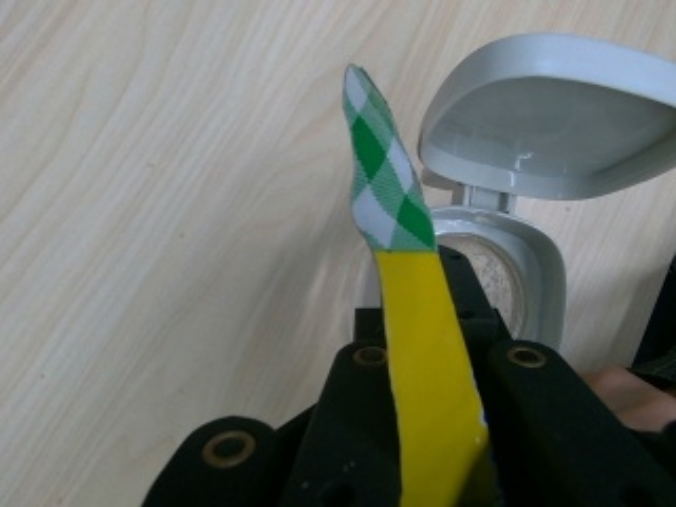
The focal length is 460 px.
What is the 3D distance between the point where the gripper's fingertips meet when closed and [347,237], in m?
0.164

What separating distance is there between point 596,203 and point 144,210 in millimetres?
280

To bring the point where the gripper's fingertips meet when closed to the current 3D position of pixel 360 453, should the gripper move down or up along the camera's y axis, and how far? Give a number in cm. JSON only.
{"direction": "down", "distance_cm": 1.7}

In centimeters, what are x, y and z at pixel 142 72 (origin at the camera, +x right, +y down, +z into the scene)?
(-11.2, -10.4, 27.5)

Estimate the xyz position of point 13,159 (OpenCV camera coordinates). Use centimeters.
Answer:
(-17.5, -5.1, 26.4)

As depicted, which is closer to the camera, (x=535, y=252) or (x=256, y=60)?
(x=535, y=252)

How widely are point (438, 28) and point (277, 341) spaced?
8.74 inches

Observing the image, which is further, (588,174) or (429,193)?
(429,193)

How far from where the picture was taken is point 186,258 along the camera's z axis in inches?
10.47

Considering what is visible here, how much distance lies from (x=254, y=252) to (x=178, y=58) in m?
0.123

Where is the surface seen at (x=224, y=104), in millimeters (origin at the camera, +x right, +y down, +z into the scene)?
(-66, -88, 277)

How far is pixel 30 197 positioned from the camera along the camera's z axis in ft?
0.863

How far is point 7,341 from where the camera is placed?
255mm

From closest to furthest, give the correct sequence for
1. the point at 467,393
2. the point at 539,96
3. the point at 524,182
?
the point at 467,393
the point at 539,96
the point at 524,182

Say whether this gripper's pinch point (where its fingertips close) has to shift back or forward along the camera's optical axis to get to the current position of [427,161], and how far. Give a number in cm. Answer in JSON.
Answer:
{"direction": "forward", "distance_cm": 5.3}

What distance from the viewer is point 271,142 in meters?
0.277

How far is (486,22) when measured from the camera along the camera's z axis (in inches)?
11.68

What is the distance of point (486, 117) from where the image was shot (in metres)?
0.144

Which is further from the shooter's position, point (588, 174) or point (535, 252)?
point (535, 252)

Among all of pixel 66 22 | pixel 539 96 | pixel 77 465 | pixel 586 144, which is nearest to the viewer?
pixel 539 96

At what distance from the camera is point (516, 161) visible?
0.168 metres

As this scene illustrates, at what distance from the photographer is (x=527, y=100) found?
13.0 centimetres

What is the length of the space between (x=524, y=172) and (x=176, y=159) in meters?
0.193

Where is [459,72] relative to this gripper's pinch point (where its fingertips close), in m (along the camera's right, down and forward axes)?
(0.012, -0.056, 0.008)

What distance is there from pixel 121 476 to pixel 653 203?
0.365 meters

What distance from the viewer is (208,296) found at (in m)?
0.265

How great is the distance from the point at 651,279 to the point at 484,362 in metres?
0.283
